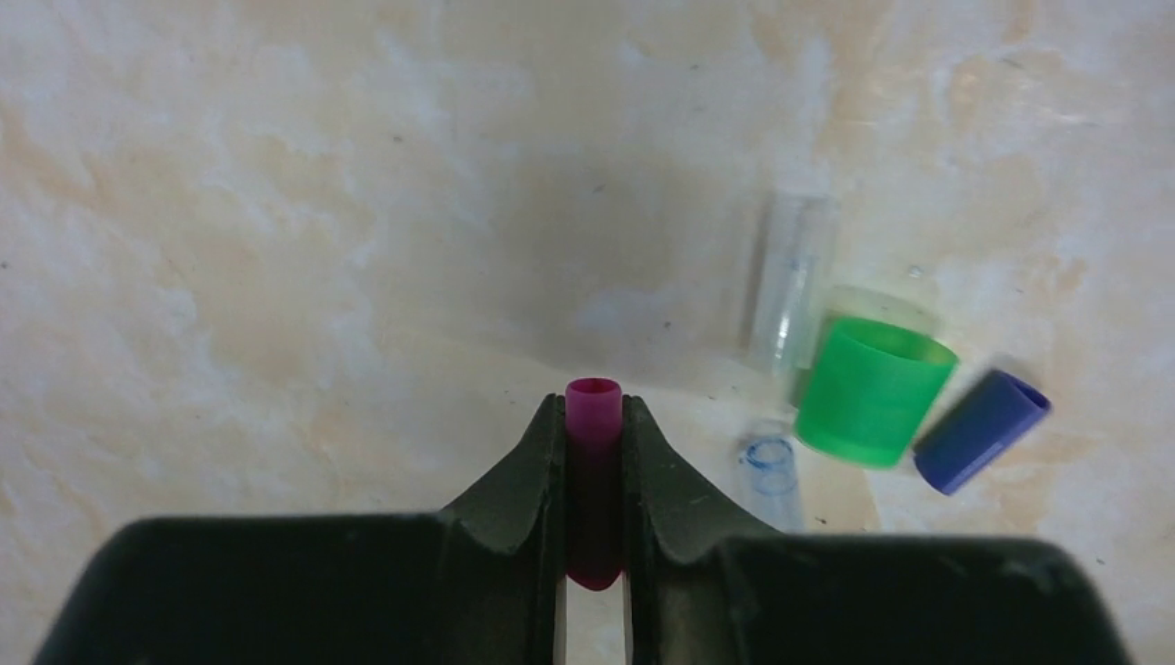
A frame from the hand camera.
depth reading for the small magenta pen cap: 0.111 m
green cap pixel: (872, 391)
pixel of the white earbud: not in view
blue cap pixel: (981, 412)
